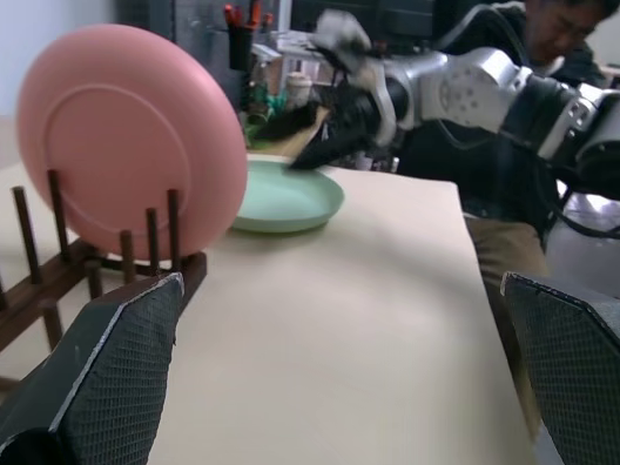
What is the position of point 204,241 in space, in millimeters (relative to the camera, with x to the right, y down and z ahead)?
(-82, 7, 362)

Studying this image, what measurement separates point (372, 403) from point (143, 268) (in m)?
0.208

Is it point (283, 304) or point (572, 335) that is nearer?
point (572, 335)

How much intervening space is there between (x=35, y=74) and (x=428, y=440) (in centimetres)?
35.0

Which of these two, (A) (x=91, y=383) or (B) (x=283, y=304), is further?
(B) (x=283, y=304)

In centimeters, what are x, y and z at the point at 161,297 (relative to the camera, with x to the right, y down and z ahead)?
(-2.9, 1.3, 9.0)

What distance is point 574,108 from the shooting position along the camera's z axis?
387 millimetres

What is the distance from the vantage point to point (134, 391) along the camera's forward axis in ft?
0.240

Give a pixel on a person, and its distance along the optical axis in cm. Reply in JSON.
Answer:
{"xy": [560, 21], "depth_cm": 93.5}

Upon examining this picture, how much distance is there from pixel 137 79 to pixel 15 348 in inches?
7.72

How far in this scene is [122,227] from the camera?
35.7 centimetres

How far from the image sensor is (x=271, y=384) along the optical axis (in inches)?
11.72

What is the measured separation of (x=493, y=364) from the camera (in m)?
0.339

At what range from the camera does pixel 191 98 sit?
0.310 m

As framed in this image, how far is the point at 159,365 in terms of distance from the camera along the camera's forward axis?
0.086 meters

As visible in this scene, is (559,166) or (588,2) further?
(588,2)

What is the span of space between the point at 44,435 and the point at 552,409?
3.23 inches

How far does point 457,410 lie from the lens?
0.296 metres
